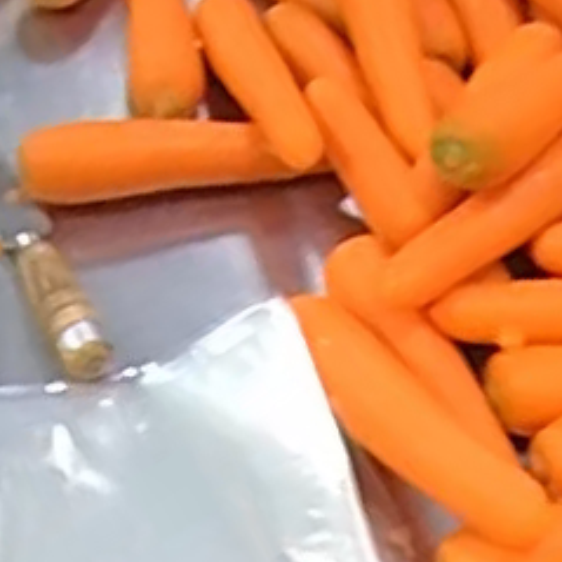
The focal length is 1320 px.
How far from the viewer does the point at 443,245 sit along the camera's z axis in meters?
0.64

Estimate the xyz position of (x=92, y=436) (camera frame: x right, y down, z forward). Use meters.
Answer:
(-0.091, 0.076, 0.645)

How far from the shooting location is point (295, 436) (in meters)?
0.61

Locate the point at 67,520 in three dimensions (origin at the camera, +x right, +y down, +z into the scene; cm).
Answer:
(-9.8, 11.0, 61.1)

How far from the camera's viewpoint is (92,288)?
0.73 meters

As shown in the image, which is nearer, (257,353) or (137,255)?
(257,353)

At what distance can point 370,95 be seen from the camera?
29.87 inches

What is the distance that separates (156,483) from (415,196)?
0.631ft

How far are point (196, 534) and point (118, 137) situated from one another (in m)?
0.24

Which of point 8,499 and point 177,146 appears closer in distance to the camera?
point 8,499

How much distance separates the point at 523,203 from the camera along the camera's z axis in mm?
654

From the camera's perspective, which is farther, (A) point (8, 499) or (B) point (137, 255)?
(B) point (137, 255)

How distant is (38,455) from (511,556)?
229 millimetres

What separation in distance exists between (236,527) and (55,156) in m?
0.25

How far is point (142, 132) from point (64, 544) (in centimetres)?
24.4

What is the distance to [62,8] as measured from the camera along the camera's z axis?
0.85 meters

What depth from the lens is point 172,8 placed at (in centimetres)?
80.4

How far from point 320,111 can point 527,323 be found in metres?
0.18

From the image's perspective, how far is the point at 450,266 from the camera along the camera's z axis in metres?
0.64

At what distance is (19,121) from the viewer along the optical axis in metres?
0.81

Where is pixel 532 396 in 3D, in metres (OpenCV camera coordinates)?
(0.119, 0.055, 0.623)
